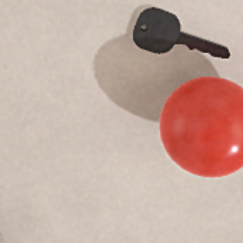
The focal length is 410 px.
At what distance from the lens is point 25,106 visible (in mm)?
259

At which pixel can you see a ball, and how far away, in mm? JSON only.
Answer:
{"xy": [210, 126], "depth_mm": 203}

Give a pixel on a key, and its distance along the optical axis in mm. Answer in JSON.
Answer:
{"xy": [169, 35], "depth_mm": 225}

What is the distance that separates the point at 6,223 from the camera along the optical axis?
322 mm

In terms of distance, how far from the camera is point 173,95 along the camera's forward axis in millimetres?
223

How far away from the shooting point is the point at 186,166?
0.219m
